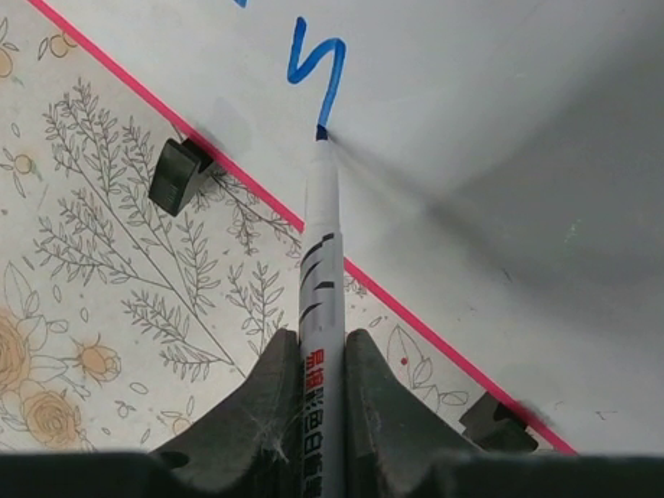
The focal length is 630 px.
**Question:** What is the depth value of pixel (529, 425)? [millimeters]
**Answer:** 218

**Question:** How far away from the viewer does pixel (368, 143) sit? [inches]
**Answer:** 6.3

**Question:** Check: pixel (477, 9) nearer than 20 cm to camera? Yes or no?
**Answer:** yes

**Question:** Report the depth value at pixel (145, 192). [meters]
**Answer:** 0.255

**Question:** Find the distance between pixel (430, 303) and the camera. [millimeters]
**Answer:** 200

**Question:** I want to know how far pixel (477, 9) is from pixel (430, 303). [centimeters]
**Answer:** 10.6

